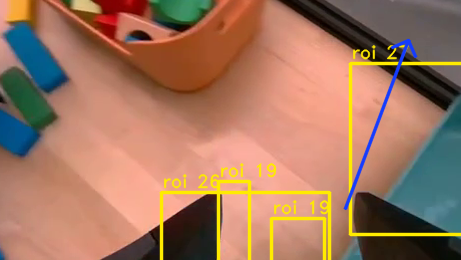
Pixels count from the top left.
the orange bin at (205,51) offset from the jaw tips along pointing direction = 19.7 centimeters
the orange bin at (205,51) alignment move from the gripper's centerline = left 5.6 centimeters and up 3.5 centimeters
